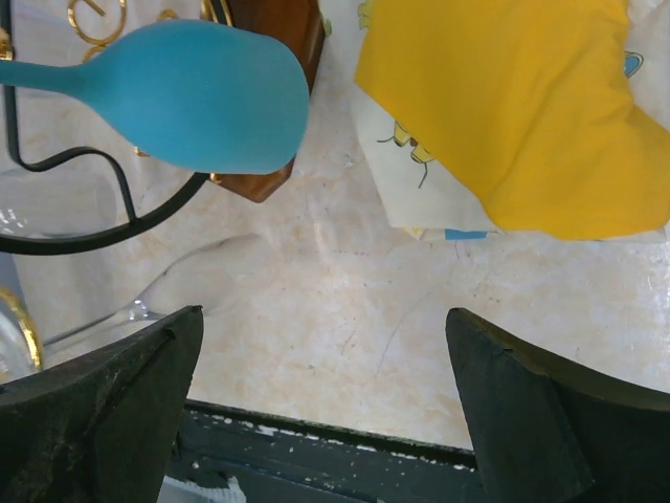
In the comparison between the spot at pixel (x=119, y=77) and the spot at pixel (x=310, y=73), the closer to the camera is the spot at pixel (x=119, y=77).
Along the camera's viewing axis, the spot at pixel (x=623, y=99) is 22.9 cm out.
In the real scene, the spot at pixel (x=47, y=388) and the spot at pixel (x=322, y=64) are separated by 34.3 cm, point to point.
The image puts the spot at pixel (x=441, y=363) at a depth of 36.1 cm.
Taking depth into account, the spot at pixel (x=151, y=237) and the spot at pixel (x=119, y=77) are 36.5 cm apart.
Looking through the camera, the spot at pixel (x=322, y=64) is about 35.6 cm away.
